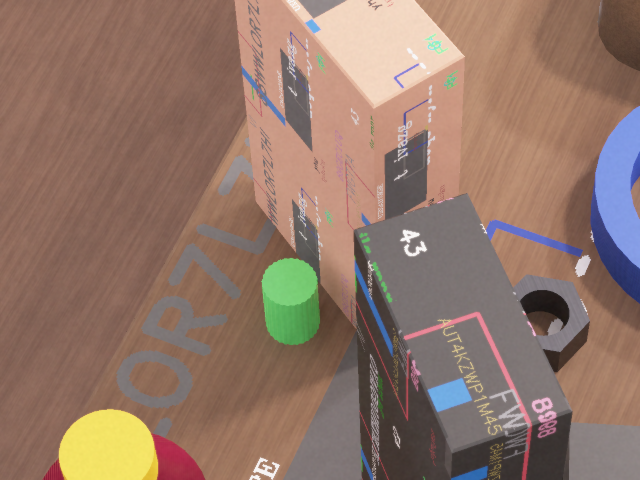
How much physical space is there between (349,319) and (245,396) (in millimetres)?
53

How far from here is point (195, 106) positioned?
178.6 cm

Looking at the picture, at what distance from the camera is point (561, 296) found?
2.724 ft

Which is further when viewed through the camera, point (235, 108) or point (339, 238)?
point (235, 108)

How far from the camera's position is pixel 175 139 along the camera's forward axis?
1769 mm

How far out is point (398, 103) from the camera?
701mm

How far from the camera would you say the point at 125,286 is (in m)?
1.695

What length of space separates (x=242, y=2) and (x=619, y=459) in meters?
0.215

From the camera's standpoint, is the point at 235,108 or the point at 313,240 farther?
the point at 235,108

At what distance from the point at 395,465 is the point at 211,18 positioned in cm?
115.1

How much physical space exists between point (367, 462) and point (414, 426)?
0.404 ft

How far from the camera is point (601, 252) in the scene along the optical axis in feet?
2.804

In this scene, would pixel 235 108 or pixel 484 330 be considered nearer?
pixel 484 330

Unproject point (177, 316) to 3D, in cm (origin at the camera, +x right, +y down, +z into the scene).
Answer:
(-5.7, 3.1, 85.1)

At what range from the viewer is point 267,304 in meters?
0.824

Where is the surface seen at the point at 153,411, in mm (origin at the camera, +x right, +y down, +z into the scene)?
(-65, 67, 828)

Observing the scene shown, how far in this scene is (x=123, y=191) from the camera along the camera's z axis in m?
1.743

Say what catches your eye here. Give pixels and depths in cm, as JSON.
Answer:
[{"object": "box", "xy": [449, 356], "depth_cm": 63.2}]
